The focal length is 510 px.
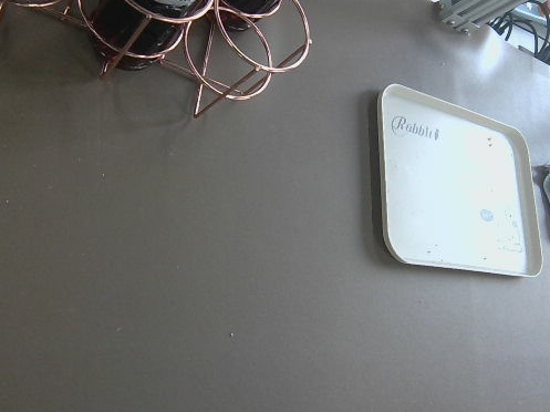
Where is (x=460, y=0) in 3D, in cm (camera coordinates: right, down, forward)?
(25.3, -28.0, 69.5)

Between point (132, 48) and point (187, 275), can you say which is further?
point (187, 275)

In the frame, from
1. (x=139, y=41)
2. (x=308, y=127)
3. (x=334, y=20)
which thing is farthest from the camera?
(x=334, y=20)

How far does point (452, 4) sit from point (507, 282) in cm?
38.6

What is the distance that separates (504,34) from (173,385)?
83.5 cm

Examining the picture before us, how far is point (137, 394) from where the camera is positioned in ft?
1.31

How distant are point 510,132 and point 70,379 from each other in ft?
2.20

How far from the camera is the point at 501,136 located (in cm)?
75.6

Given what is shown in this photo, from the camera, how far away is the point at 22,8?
0.40m

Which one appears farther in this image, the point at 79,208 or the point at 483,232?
the point at 483,232

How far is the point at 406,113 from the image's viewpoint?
0.64 meters

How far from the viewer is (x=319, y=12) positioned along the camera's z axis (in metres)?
0.59

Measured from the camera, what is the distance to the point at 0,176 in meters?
0.37

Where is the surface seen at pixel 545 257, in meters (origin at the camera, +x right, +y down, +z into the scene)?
(0.393, 0.075, 0.760)

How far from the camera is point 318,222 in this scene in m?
0.53

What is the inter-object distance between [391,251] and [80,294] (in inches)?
12.99

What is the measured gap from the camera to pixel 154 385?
0.41 metres

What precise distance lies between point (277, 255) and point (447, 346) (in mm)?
252

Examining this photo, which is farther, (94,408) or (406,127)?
(406,127)

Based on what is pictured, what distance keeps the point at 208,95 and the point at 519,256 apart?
19.55 inches

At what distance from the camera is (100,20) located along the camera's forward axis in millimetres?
394

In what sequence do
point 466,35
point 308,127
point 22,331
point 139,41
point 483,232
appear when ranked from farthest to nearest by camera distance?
1. point 466,35
2. point 483,232
3. point 308,127
4. point 139,41
5. point 22,331

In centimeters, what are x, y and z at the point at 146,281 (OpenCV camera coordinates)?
(-10.4, 6.1, 41.9)
